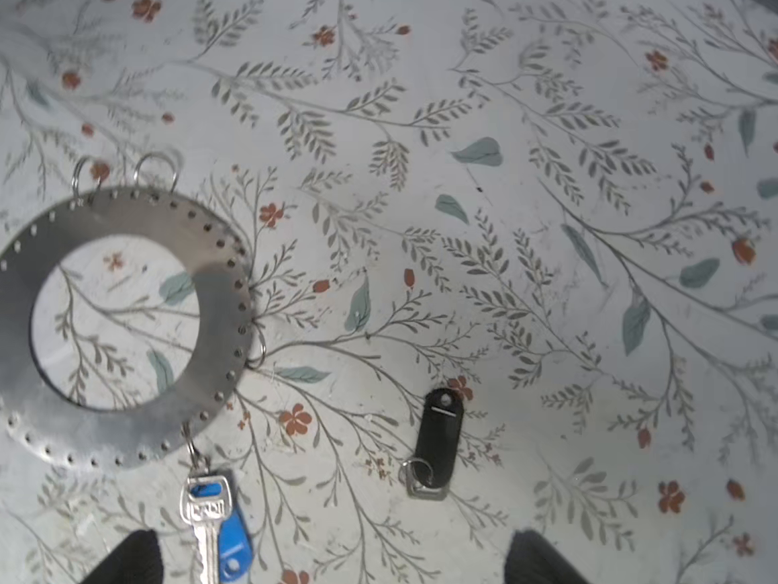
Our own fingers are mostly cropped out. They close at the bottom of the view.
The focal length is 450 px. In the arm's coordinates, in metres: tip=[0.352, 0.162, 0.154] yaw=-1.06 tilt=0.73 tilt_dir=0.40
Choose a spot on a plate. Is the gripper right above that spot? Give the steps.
Plate: pixel (8, 337)
Spot straight below the gripper: (305, 479)
Gap right in the image ≈ -0.151 m
Gap up in the image ≈ 0.068 m
Image right, in the arm's axes = (cos(yaw), sin(yaw)) = (cos(-1.06), sin(-1.06)) = (0.489, -0.872)
Image up, in the arm's axes = (-sin(yaw), cos(yaw)) = (0.872, 0.489)
Move = gap right × image right + gap up × image up = -0.151 × (0.489, -0.872) + 0.068 × (0.872, 0.489) = (-0.015, 0.165) m
Goal = tip + move = (0.352, 0.162) + (-0.015, 0.165) = (0.337, 0.327) m
Distance to move = √((-0.015)² + 0.165²) = 0.166 m
Lined up (within 0.02 m)? 0.166 ≥ 0.02, so no
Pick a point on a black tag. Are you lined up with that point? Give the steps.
Black tag: pixel (441, 441)
Spot straight below the gripper: (305, 479)
Gap right in the image ≈ 0.071 m
Gap up in the image ≈ 0.016 m
Image right, in the arm's axes = (cos(yaw), sin(yaw)) = (cos(-1.06), sin(-1.06)) = (0.489, -0.872)
Image up, in the arm's axes = (-sin(yaw), cos(yaw)) = (0.872, 0.489)
Move = gap right × image right + gap up × image up = 0.071 × (0.489, -0.872) + 0.016 × (0.872, 0.489) = (0.049, -0.054) m
Goal = tip + move = (0.352, 0.162) + (0.049, -0.054) = (0.401, 0.108) m
Distance to move = √(0.049² + (-0.054)²) = 0.073 m
Lined up (within 0.02 m)? 0.073 ≥ 0.02, so no
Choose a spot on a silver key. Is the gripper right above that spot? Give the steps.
Silver key: pixel (206, 535)
Spot straight below the gripper: (305, 479)
Gap right in the image ≈ -0.047 m
Gap up in the image ≈ -0.023 m
Image right, in the arm's axes = (cos(yaw), sin(yaw)) = (cos(-1.06), sin(-1.06)) = (0.489, -0.872)
Image up, in the arm's axes = (-sin(yaw), cos(yaw)) = (0.872, 0.489)
Move = gap right × image right + gap up × image up = -0.047 × (0.489, -0.872) + (-0.023) × (0.872, 0.489) = (-0.043, 0.030) m
Goal = tip + move = (0.352, 0.162) + (-0.043, 0.030) = (0.309, 0.192) m
Distance to move = √((-0.043)² + 0.030²) = 0.052 m
Lined up (within 0.02 m)? 0.052 ≥ 0.02, so no
